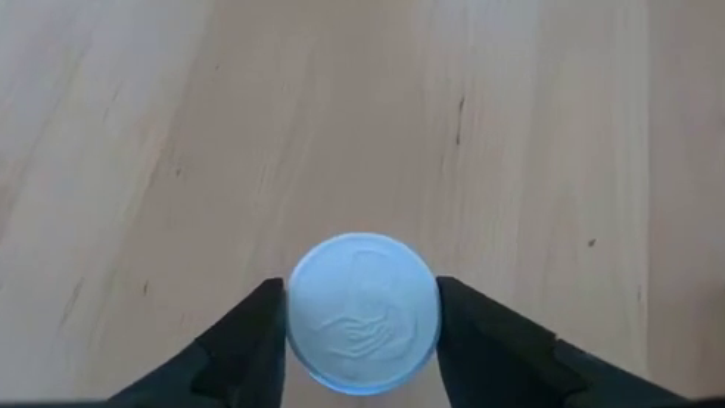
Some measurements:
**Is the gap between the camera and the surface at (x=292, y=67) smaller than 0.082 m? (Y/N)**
N

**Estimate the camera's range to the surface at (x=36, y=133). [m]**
0.182 m

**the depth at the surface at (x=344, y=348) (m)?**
0.098 m

